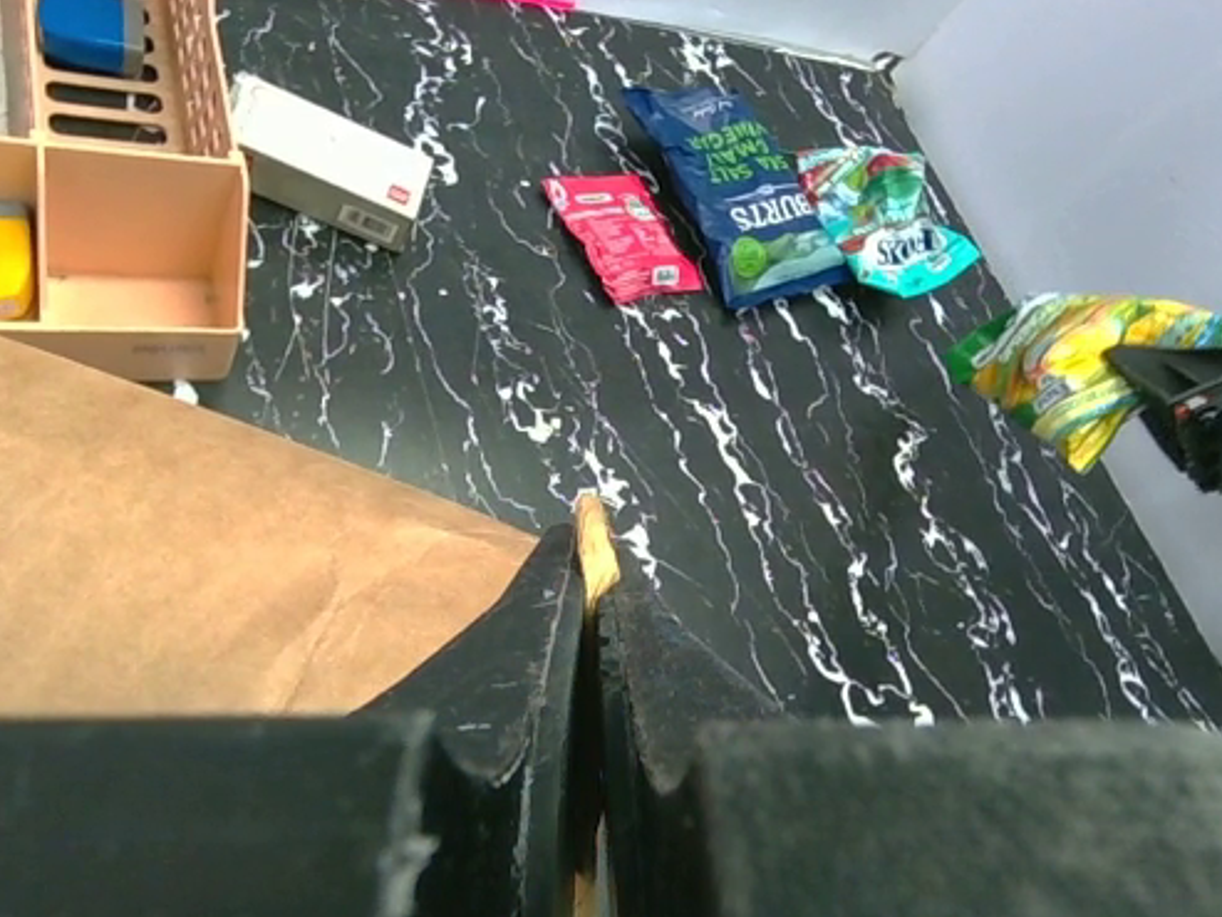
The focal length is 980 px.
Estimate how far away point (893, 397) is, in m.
0.728
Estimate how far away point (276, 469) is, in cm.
25.7
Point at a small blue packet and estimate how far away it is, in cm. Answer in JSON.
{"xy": [772, 251], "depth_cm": 70.7}
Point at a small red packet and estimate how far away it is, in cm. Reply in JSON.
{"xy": [611, 211], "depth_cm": 67.4}
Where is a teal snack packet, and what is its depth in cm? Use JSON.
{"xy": [863, 189], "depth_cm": 78.3}
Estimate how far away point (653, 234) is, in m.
0.679
